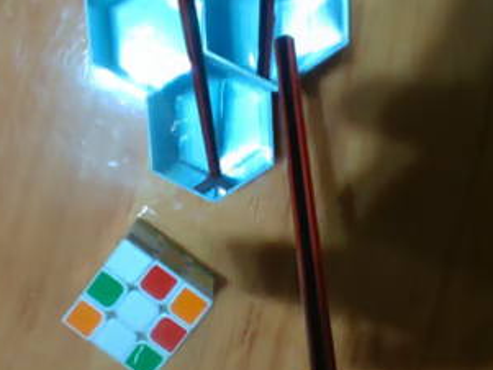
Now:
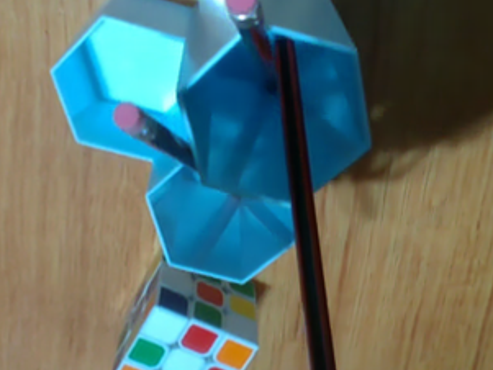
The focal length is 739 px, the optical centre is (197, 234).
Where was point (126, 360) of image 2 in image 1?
[84, 296]
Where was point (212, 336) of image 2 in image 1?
[171, 281]
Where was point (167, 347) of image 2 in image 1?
[126, 287]
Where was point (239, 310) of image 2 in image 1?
[199, 278]
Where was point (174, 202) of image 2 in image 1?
[162, 140]
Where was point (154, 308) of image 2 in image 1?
[123, 241]
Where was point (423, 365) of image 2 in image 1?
out of view
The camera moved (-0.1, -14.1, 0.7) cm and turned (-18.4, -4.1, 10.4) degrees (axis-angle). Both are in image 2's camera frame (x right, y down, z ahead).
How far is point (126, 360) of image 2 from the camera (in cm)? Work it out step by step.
Same point in image 1: (84, 296)
Lens distortion: small
Without the rotation = (84, 296) rotated by (18.4, 4.1, -10.4) degrees = (127, 72)
Shift in y = 72 − 360 = -288 px
Pixels from centre = 72 − 234 = -162 px
Depth = (focal length × move down − pixels from centre × move ahead) ÷ shift = (739 × (-14.1) − (-162) × 0.7) ÷ (-288) = (-10419.9 − (-113.4)) ÷ (-288) = -10306.5 ÷ (-288) = 35.8 cm
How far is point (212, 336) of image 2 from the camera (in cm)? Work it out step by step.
Same point in image 1: (171, 281)
Lens distortion: small
Without the rotation = (171, 281) rotated by (18.4, 4.1, -10.4) degrees = (211, 40)
Shift in y = 40 − 336 = -296 px
Pixels from centre = 40 − 234 = -194 px
Depth = (focal length × move down − pixels from centre × move ahead) ÷ shift = (739 × (-14.1) − (-194) × 0.7) ÷ (-296) = (-10419.9 − (-135.8)) ÷ (-296) = -10284.1 ÷ (-296) = 34.7 cm
